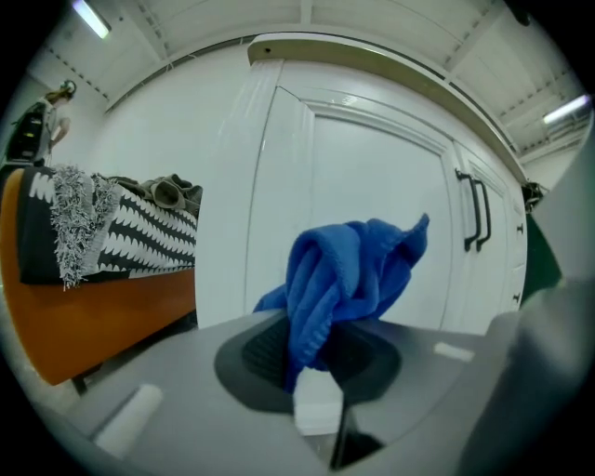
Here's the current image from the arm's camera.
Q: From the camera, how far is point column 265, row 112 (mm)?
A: 119mm.
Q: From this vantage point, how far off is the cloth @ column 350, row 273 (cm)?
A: 7.6cm.
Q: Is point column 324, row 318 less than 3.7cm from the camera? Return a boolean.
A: False
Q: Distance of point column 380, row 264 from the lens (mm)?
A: 78mm.
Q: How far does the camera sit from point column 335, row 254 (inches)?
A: 3.0in.
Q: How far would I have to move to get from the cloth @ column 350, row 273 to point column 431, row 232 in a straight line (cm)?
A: 13.3cm.
